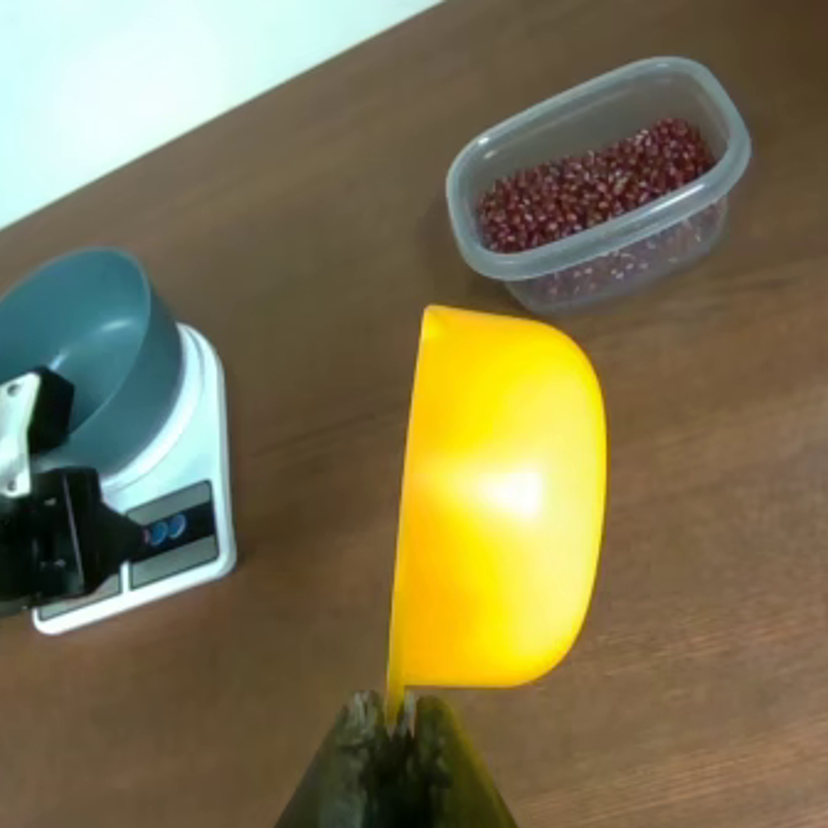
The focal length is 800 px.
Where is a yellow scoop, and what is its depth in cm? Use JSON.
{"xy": [503, 459], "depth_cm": 9.5}
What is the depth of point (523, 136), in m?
0.48
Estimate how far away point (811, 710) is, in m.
0.34
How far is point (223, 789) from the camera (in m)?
0.43
